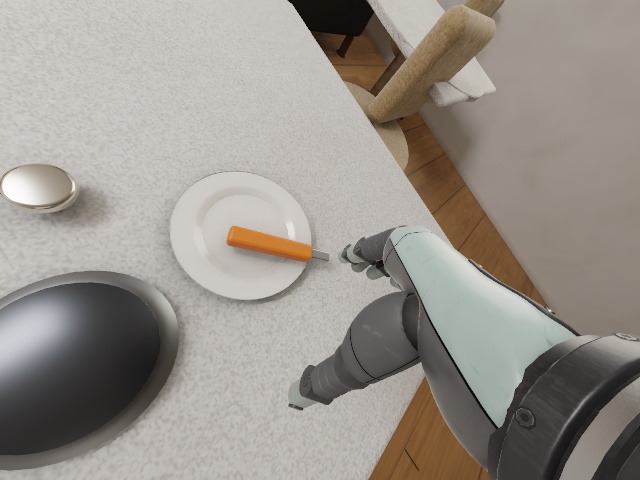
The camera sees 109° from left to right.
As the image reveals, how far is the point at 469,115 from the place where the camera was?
2.225 metres

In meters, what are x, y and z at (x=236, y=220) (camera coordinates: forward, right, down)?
(0.309, -0.112, -0.026)

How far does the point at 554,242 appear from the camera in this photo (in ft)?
7.226

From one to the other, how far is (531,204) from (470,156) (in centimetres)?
72.1

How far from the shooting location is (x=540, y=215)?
7.173 feet

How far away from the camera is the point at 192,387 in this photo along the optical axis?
0.768ft

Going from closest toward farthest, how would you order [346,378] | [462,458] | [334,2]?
1. [346,378]
2. [462,458]
3. [334,2]

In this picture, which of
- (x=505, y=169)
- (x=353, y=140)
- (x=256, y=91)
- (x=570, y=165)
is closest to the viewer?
(x=256, y=91)

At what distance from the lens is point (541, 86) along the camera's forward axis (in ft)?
6.014

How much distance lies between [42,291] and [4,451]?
0.107m

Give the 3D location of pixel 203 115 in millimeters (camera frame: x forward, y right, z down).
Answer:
(343, -174, -185)

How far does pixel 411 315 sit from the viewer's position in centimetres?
8.9

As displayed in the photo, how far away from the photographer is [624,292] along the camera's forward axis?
2021 millimetres

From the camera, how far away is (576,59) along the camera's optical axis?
1.664 m

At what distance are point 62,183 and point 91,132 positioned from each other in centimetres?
9.0

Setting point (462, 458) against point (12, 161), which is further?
point (462, 458)

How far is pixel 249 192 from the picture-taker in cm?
32.9

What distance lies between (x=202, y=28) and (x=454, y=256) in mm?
545

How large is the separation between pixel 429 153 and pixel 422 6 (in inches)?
48.12

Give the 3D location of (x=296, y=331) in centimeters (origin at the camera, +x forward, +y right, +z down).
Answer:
(30.4, -3.1, 12.0)

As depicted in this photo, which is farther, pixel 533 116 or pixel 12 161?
pixel 533 116

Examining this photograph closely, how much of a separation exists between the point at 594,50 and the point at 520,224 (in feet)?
4.502

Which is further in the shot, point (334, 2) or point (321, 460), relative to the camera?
point (334, 2)
